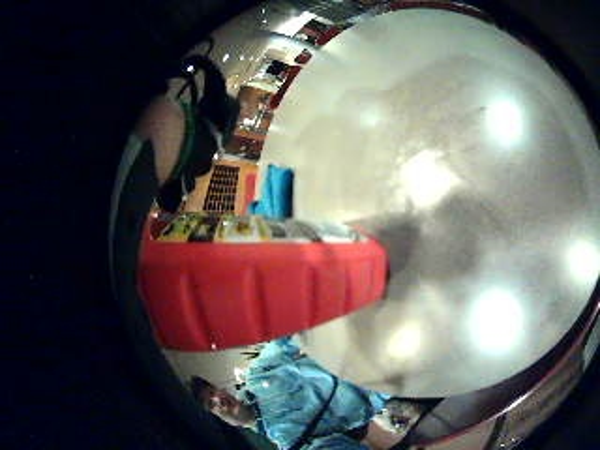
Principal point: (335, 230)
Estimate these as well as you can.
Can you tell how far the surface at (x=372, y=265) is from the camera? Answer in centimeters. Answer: 7.3 centimeters
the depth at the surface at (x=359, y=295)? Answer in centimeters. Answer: 6.8 centimeters
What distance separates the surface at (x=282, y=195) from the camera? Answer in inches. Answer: 7.6 inches
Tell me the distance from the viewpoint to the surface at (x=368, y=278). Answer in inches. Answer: 2.8 inches
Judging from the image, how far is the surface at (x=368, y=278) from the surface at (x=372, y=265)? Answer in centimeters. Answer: 0.7 centimeters
